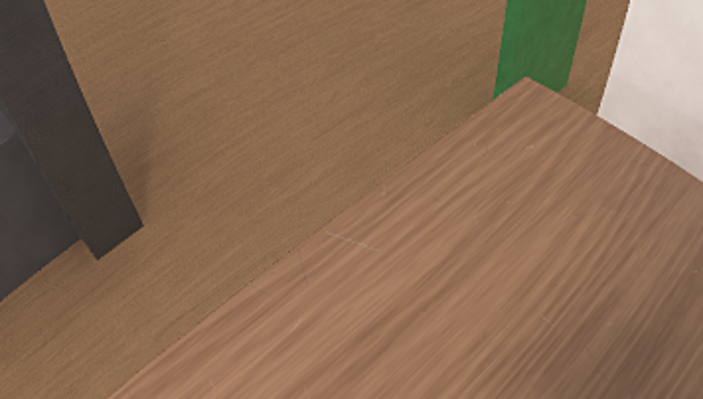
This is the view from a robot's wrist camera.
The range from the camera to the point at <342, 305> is 33.1 centimetres.
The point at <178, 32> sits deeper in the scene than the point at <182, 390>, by 194.7 centimetres.
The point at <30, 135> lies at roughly 111.8 centimetres from the camera.
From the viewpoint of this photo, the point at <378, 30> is 214.1 centimetres away.
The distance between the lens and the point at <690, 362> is 29.1 centimetres.
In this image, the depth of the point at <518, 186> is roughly 39.1 centimetres.
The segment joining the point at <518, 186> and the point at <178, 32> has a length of 214.6 centimetres.
